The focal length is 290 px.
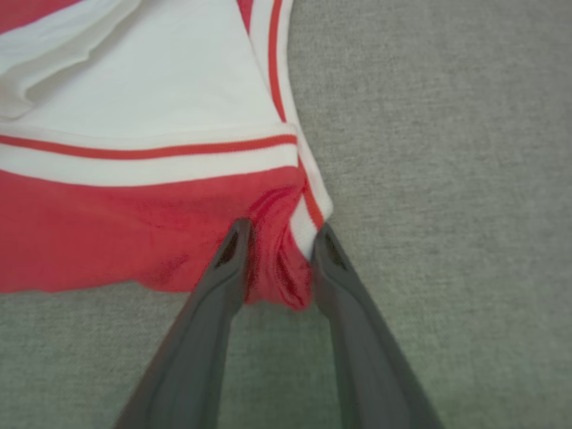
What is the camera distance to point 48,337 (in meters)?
0.09

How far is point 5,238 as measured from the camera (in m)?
0.10

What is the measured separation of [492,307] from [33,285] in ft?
0.51

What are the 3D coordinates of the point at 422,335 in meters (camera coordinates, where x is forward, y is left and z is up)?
(0.089, -0.042, -0.037)

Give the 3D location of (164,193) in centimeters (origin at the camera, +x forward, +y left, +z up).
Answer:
(10.5, 4.5, 0.8)

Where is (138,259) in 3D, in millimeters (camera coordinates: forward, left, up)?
(101, 52, -16)

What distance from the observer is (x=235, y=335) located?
0.297 ft

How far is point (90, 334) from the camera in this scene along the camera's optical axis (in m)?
0.09

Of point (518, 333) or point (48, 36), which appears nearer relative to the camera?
point (518, 333)

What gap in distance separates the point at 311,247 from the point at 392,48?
87 mm

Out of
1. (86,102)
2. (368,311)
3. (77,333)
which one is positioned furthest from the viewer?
(86,102)

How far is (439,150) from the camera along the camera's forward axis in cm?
10.2

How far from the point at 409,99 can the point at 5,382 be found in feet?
0.56

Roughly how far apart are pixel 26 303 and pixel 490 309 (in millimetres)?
154

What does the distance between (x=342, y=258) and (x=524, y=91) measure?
9.8cm

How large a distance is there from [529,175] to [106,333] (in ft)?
0.50

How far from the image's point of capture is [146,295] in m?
0.10

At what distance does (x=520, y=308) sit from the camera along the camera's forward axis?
8.9 centimetres

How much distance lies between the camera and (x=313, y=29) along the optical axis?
0.390 feet

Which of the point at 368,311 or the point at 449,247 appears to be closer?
the point at 368,311

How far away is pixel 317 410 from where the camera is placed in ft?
0.28

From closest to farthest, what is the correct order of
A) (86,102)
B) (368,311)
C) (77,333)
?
(368,311)
(77,333)
(86,102)
